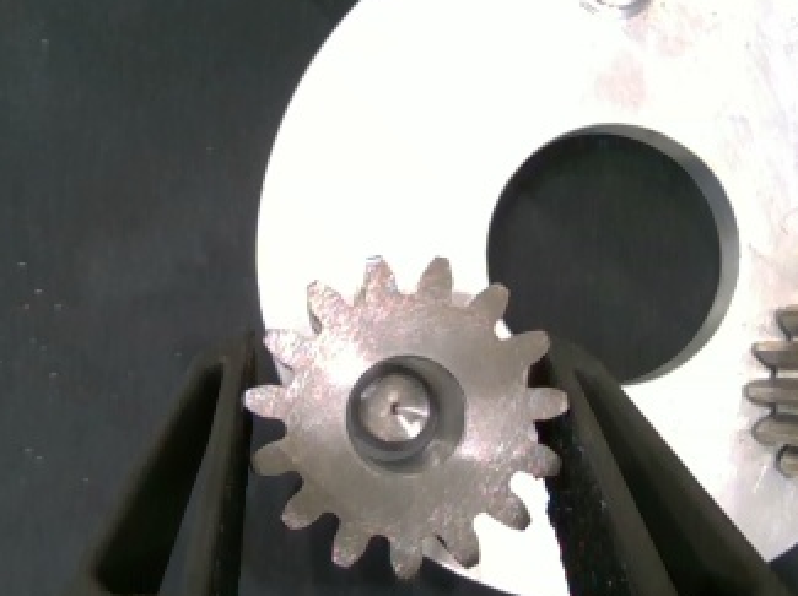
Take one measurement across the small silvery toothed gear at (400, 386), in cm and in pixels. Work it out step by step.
Physical span ≈ 3.8 cm
Edge pixels: (376, 258), (430, 537)
Span in pixels = √((430 - 376)² + (537 - 258)²) = 284 px
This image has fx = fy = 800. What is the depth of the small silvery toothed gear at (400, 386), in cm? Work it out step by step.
Distance from the camera = focal length · physical span / span in pixels = 800 · 3.8 / 284 = 10.7 cm
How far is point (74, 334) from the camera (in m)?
0.160
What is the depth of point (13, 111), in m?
0.158
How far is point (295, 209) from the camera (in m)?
0.155
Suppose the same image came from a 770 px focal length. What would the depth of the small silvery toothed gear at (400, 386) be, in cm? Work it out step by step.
Distance from the camera = focal length · physical span / span in pixels = 770 · 3.8 / 284 = 10.3 cm
